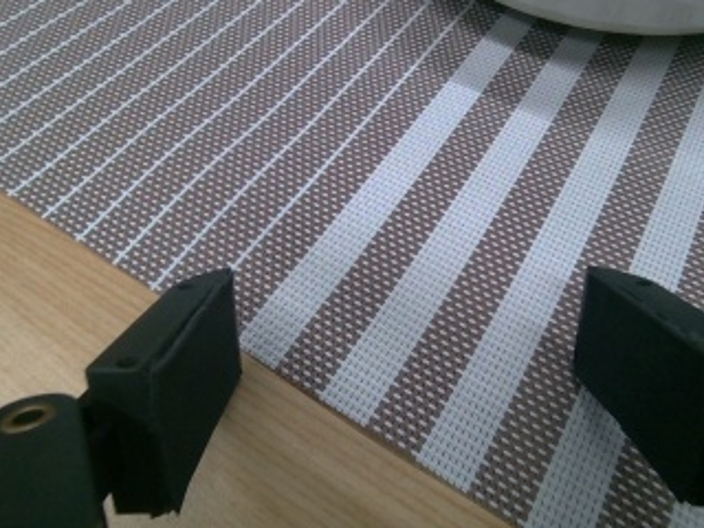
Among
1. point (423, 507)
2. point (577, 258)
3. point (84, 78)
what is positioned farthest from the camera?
point (84, 78)

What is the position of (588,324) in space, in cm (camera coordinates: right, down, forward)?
(4.2, 1.1, 8.4)

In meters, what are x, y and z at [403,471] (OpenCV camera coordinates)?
(0.010, 0.041, 0.093)

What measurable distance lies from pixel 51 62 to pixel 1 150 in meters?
0.04

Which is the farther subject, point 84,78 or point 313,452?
point 84,78

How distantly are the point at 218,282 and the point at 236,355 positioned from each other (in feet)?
0.07

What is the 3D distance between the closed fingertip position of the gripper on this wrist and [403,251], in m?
0.01

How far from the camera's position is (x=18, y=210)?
4.98 inches

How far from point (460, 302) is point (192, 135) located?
0.09 m

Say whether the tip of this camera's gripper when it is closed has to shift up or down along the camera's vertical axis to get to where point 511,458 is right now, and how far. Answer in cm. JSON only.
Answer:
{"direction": "down", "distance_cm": 3.2}

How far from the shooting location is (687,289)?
0.11m

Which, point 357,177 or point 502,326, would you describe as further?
point 357,177

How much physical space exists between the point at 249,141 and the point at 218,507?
93 mm

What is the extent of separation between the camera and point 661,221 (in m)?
0.12

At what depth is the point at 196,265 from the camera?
117 millimetres

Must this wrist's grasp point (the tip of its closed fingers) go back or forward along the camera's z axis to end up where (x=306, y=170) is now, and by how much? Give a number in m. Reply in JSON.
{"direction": "forward", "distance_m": 0.019}

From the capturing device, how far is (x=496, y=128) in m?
0.14

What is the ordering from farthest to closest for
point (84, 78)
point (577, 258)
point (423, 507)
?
point (84, 78) > point (577, 258) > point (423, 507)

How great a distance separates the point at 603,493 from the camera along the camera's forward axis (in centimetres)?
8.9

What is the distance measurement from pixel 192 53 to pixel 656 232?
5.80 inches

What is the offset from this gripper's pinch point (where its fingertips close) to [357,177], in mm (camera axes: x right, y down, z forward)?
(-11, -30, 17)

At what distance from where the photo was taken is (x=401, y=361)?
0.10 meters

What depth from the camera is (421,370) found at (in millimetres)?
103

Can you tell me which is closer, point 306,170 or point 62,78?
point 306,170

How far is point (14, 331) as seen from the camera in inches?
4.32

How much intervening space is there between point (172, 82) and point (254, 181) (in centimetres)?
4.9

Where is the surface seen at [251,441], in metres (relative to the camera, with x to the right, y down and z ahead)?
(-0.020, 0.036, 0.096)
